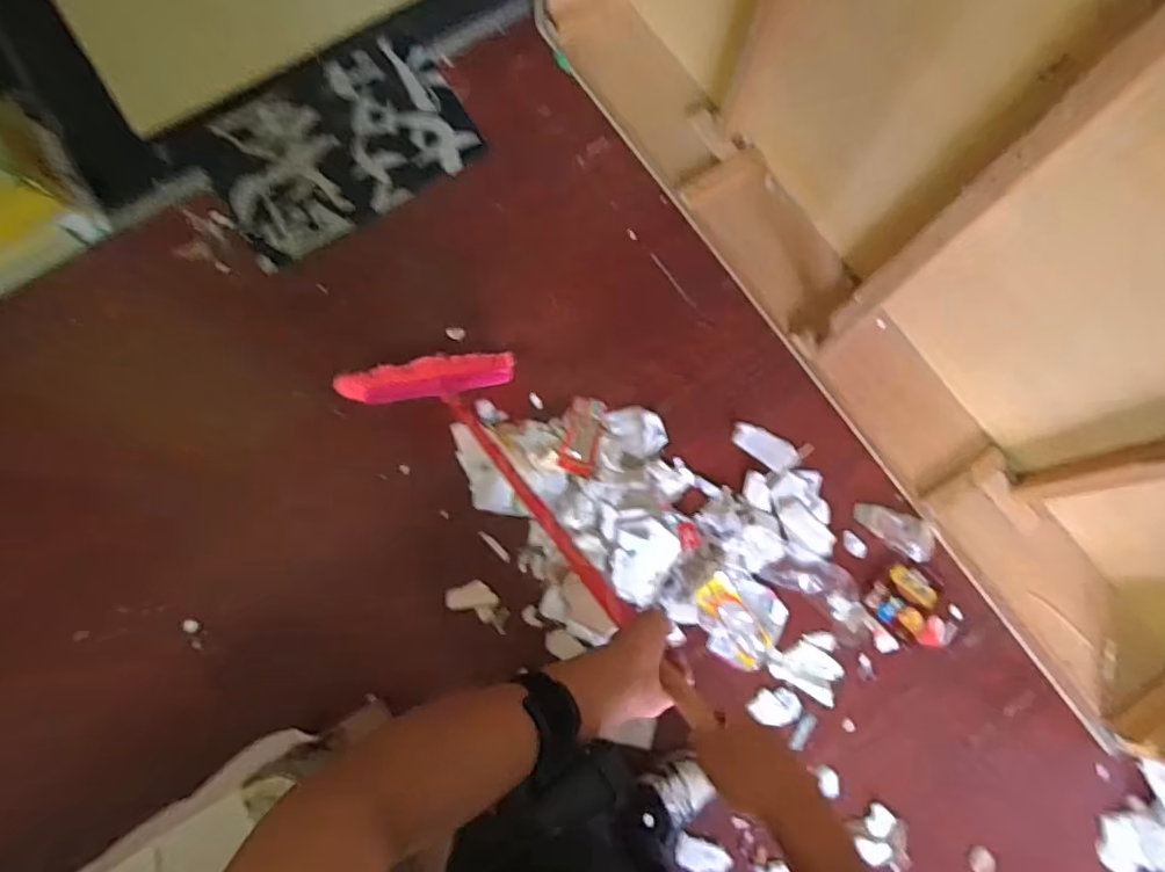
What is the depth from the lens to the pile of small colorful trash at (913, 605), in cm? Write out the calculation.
Opposite edges: (880, 577), (951, 642)
Actual size parallel to the image plane ≈ 19.3 cm
Size in the image = √((951 − 880)² + (642 − 577)²) = 96 px
Focal length ≈ 660 px
Distance = focal length × actual size ÷ size in the image = 660 × 19.3 ÷ 96 = 132.7 cm
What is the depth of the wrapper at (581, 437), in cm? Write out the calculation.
Opposite edges: (588, 398), (576, 476)
Actual size parallel to the image plane ≈ 16.4 cm
Size in the image = √((588 − 576)² + (476 − 398)²) = 79 px
Distance = focal length × actual size ÷ size in the image = 660 × 16.4 ÷ 79 = 137.0 cm
